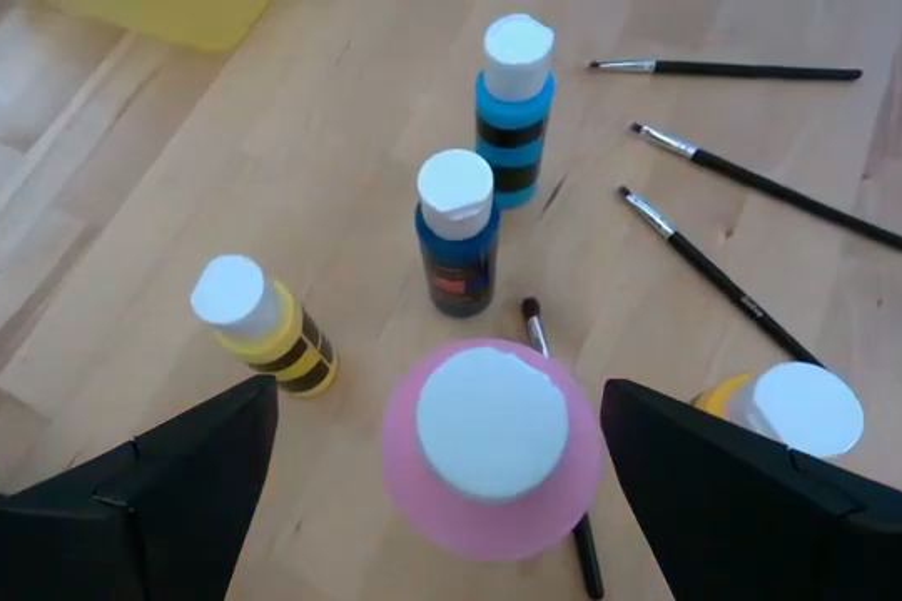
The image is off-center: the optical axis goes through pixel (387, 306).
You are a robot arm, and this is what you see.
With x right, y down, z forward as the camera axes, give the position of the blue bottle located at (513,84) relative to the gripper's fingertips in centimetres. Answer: [4.0, -10.8, 10.6]
